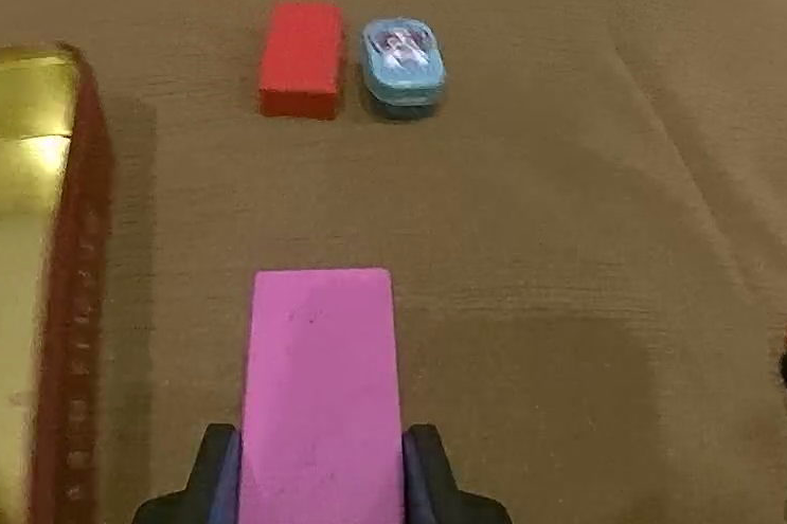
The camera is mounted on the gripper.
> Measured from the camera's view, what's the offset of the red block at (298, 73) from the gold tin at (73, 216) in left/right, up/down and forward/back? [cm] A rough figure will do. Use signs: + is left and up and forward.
(-6, +6, +6)
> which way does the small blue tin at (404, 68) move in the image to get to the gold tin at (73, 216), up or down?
down
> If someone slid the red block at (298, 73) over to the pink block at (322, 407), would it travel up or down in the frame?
down
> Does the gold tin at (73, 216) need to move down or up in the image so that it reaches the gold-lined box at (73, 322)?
down
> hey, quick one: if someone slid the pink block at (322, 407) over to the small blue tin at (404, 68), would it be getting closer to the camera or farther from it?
farther
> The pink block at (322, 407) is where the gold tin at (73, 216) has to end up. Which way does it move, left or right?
right
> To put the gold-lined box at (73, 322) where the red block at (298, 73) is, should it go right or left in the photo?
right
